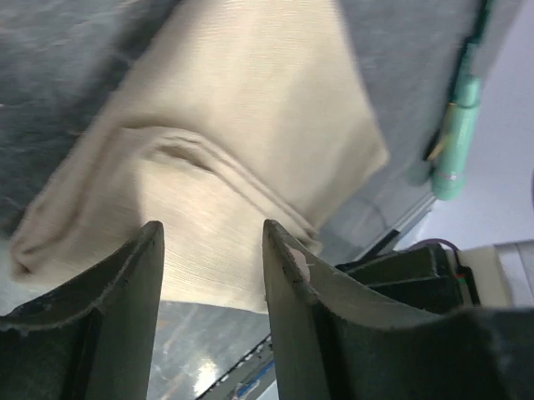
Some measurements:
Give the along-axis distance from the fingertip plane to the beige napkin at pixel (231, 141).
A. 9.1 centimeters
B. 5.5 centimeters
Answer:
B. 5.5 centimeters
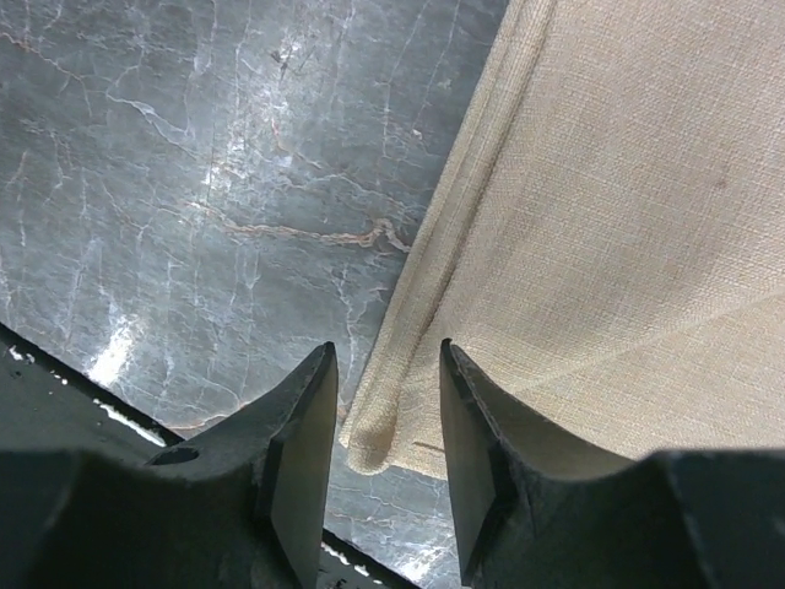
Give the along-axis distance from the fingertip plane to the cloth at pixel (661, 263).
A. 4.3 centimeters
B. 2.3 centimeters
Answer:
B. 2.3 centimeters
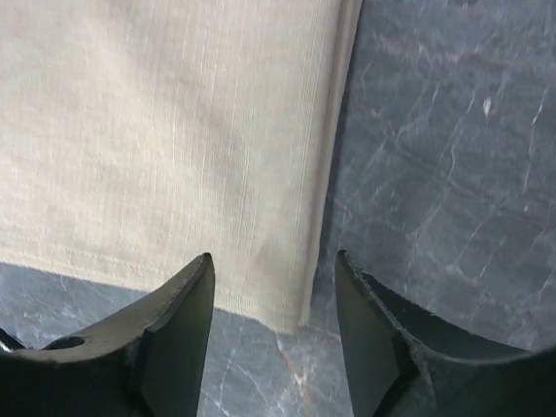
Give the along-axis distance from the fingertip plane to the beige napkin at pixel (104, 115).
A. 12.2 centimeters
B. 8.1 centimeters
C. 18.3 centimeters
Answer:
B. 8.1 centimeters
